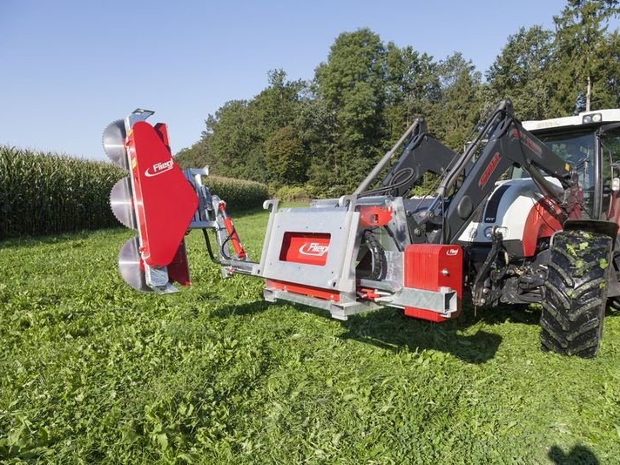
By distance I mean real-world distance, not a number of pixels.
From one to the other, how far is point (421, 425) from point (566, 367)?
1.60m

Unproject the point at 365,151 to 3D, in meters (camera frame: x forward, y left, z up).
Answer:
(47.89, -5.93, 8.61)

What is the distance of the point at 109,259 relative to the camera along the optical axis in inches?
344

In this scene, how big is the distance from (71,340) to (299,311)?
236 centimetres

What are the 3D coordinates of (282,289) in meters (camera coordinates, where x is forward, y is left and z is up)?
(3.65, 0.22, -0.46)

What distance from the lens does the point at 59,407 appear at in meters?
2.95

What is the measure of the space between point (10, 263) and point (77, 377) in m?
6.10

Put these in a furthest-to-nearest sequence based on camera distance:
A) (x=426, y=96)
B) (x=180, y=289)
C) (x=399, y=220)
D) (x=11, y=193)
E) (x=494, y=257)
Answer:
(x=426, y=96)
(x=11, y=193)
(x=180, y=289)
(x=494, y=257)
(x=399, y=220)

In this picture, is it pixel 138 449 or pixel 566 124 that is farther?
pixel 566 124

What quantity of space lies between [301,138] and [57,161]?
39.8 metres

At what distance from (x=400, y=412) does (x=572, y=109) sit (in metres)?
35.1

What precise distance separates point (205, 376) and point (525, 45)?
151ft

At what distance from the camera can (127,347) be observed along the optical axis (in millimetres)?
4054

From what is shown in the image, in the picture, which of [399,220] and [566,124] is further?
[566,124]

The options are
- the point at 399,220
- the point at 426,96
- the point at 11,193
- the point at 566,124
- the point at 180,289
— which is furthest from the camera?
the point at 426,96

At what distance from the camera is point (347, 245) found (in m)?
3.12

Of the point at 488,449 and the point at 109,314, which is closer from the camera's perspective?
the point at 488,449

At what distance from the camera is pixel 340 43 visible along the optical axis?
173 feet

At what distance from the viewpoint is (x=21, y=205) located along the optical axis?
1277 cm

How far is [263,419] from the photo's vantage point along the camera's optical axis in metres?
2.95

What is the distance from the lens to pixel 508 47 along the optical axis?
40448 mm

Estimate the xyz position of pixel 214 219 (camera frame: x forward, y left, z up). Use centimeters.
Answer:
(459, 96, 14)

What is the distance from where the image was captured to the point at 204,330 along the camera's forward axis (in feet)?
14.6
